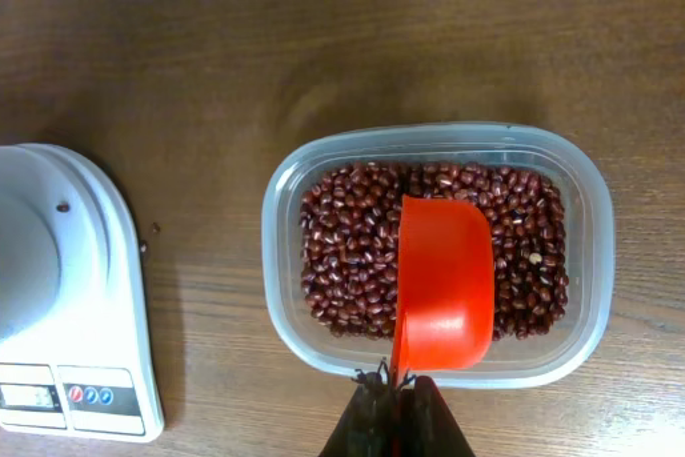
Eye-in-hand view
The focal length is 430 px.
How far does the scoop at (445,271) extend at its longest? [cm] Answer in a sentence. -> Tip to tip, the scoop at (445,271) measures about 5.0cm.
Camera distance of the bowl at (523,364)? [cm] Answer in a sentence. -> In this image, the depth of the bowl at (523,364) is roughly 19.4cm.
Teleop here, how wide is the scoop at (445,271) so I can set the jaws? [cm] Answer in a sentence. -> The true width of the scoop at (445,271) is 2.8cm.
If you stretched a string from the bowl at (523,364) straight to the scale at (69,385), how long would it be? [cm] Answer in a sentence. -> The direct distance between the bowl at (523,364) and the scale at (69,385) works out to 33.6cm.
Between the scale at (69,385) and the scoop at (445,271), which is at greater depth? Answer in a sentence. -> Seen from the camera, of the scale at (69,385) and the scoop at (445,271) the further one is the scale.
